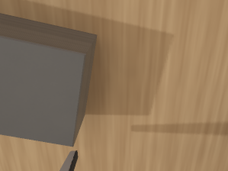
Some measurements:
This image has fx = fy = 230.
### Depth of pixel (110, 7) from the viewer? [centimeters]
10.6 cm from the camera.

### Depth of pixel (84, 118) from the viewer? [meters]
Looks like 0.138 m.

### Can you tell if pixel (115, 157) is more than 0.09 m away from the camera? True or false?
true

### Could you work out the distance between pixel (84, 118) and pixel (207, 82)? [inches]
2.8 in

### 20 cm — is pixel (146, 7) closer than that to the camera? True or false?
true

